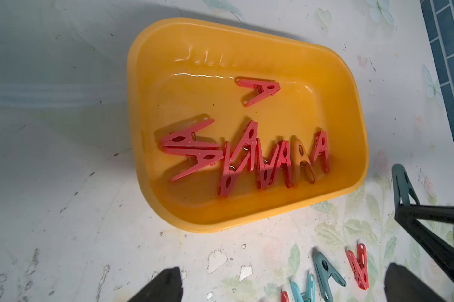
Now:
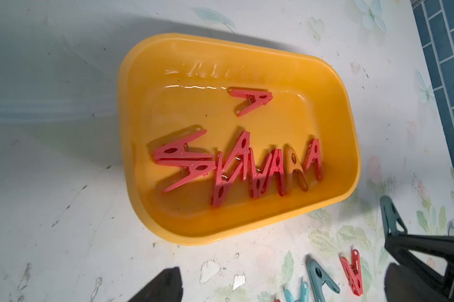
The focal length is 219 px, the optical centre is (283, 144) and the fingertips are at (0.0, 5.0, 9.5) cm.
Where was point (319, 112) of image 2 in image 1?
[327, 104]
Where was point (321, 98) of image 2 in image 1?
[328, 89]
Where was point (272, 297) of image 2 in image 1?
[278, 289]
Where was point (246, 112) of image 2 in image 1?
[253, 102]
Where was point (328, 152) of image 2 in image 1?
[335, 144]
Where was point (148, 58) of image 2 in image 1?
[156, 44]
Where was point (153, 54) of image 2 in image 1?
[162, 39]
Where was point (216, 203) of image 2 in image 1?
[223, 193]
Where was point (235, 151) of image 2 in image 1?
[243, 141]
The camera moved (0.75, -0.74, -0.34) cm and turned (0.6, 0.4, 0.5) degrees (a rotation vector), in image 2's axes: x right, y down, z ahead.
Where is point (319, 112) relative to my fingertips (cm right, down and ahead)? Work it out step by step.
In image 1: (327, 104)
Lens distortion: small
Without the rotation = (327, 104) rotated by (-0.6, -0.4, -0.5) degrees = (325, 106)
Shift in x = 325 - 319 = 6 px, too small to triangulate
Estimated depth ≈ 32.0 cm
Right of the camera ≈ 5.3 cm
Down from the camera ≈ -4.4 cm
Offset = (right, down, depth) - fingertips = (5.3, -4.4, 32.0) - (0.0, 5.0, 9.5) = (5.3, -9.4, 22.5) cm
Between the fingers? no
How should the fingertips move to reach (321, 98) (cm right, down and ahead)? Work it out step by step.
In image 1: (328, 89)
Lens distortion: small
Without the rotation = (328, 89) rotated by (-0.6, -0.4, -0.5) degrees = (326, 91)
Shift in y = 91 - 98 = -7 px, too small to triangulate
Estimated depth ≈ 31.0 cm
Right of the camera ≈ 5.4 cm
Down from the camera ≈ -6.1 cm
Offset = (right, down, depth) - fingertips = (5.4, -6.1, 31.0) - (0.0, 5.0, 9.5) = (5.4, -11.1, 21.5) cm
Between the fingers? no
